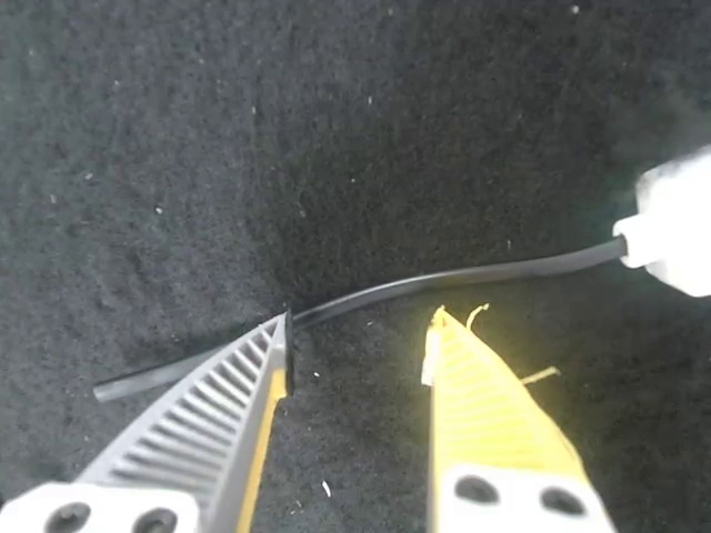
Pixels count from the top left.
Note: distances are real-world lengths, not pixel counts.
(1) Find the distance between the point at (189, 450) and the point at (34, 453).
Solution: Approximately 92mm.
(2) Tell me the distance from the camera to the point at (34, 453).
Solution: It's 141mm away.
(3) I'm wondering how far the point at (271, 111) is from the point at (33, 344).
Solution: About 87mm apart.
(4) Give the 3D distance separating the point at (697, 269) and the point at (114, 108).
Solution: I'd say 136mm.
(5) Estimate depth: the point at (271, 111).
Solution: The depth is 120mm.
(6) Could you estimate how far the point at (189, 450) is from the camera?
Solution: 78mm or so.
